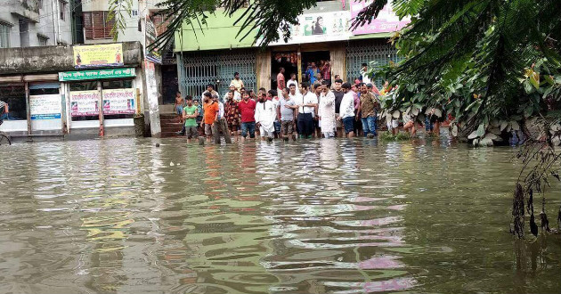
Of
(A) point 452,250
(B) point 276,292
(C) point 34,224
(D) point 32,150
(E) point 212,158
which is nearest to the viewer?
(B) point 276,292

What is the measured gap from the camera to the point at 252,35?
9.89 feet

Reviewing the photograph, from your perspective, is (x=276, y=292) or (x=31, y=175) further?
(x=31, y=175)

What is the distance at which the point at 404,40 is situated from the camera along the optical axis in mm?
3312

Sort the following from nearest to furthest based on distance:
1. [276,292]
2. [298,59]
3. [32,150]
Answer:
[276,292] < [32,150] < [298,59]

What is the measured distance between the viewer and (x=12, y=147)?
71.0 ft

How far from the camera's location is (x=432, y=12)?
9.17ft

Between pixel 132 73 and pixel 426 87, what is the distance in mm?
25776

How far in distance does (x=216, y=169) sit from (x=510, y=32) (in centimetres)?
731

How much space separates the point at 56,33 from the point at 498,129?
24.1 m

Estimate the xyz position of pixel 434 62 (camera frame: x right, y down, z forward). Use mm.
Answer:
(681, -373, 3135)

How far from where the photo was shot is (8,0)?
100 ft

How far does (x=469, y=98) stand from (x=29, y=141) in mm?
20144

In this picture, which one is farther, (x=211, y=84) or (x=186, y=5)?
(x=211, y=84)

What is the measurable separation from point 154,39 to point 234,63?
23681mm

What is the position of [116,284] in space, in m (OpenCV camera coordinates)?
(-0.79, 0.66, 3.40)

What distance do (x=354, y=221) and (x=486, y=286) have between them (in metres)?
1.93

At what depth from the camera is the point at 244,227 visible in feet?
16.3

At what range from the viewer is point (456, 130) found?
46.3 ft

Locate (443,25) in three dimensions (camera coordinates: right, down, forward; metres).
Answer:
(0.67, -0.50, 2.92)

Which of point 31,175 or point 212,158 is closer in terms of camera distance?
point 31,175

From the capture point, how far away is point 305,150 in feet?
45.7

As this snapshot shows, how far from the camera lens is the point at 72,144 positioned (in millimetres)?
21828
